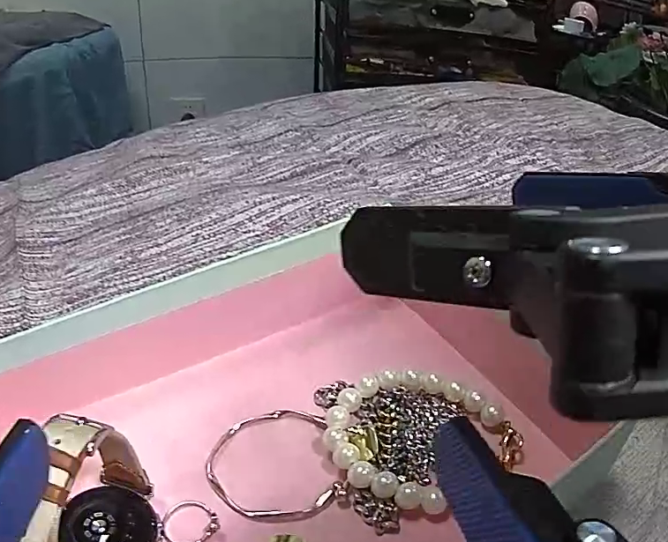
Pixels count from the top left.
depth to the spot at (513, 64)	81.4 centimeters.
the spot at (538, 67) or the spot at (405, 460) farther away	The spot at (538, 67).
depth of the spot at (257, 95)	138.0 centimeters.
